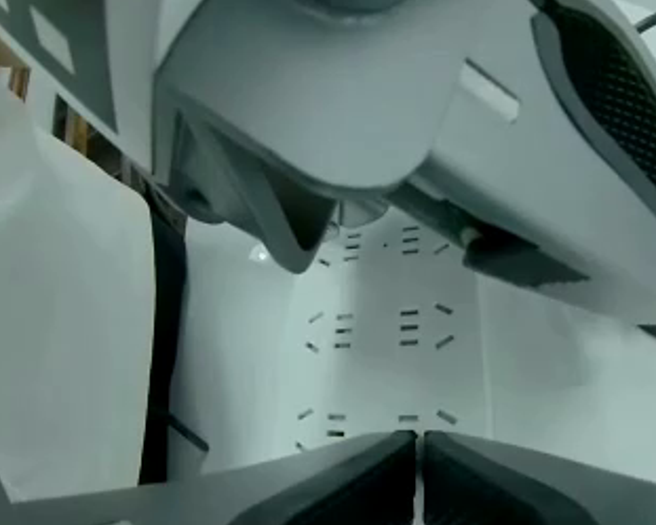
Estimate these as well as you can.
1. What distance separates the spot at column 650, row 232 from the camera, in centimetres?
~5.5 centimetres
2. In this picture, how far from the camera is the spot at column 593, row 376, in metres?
~0.103 metres
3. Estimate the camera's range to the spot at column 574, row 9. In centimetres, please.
~6.0 centimetres
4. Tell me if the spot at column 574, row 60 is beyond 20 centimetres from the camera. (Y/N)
N
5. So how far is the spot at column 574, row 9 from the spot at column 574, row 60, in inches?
~0.8 inches
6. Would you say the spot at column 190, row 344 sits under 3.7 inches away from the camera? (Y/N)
N
